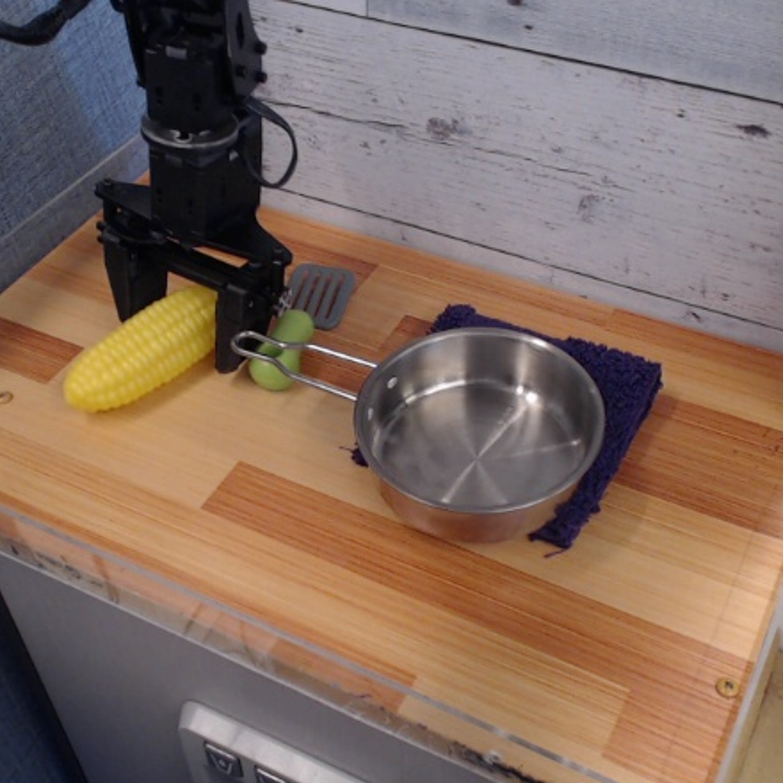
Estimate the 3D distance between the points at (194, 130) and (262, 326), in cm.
10.2
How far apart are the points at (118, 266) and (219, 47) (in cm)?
12.0
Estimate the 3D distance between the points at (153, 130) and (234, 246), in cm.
5.7
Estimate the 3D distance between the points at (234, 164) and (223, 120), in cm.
2.3
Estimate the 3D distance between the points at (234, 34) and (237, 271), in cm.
10.7
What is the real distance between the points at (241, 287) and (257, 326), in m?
0.041
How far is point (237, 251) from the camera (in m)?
0.459
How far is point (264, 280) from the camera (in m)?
0.470
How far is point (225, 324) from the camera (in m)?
0.479
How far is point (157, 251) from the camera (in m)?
0.490
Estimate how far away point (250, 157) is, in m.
0.470
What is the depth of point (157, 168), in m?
0.452
